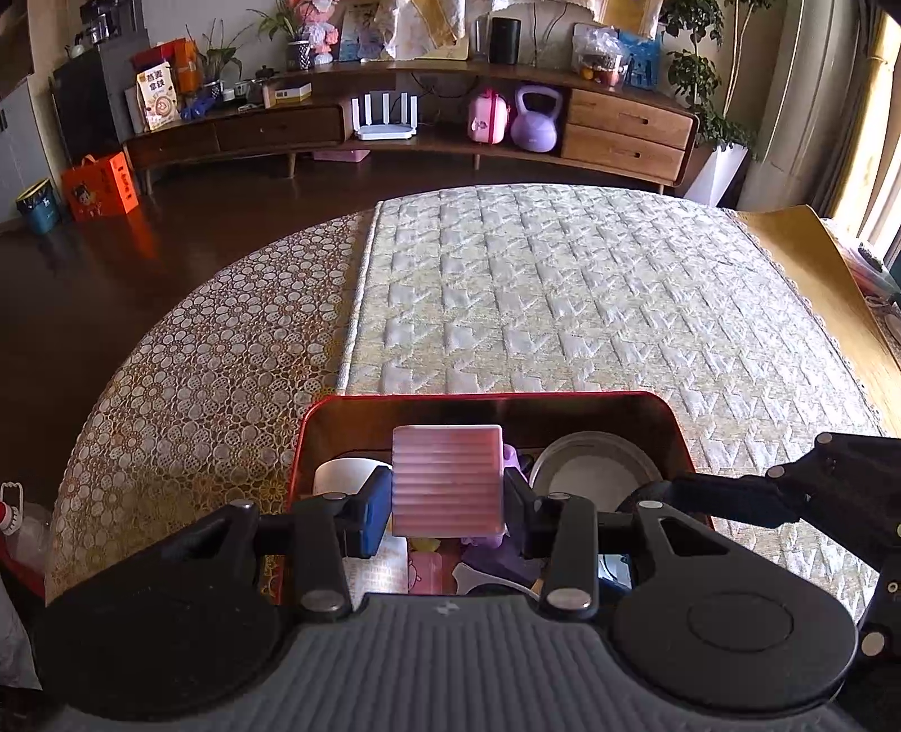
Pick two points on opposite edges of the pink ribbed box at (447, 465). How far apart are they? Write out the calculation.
Real span ≈ 3.9 cm
Edge pixels: (447, 425), (447, 538)
Span in pixels = 538 − 425 = 113 px
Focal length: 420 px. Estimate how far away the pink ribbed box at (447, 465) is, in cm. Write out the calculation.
Depth = focal length × real span ÷ span in pixels = 420 × 3.9 ÷ 113 = 14.5 cm
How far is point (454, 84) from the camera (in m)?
1.487
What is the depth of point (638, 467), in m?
0.204
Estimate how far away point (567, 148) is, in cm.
136.8
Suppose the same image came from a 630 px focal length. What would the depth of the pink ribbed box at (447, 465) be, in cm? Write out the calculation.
Depth = focal length × real span ÷ span in pixels = 630 × 3.9 ÷ 113 = 21.7 cm
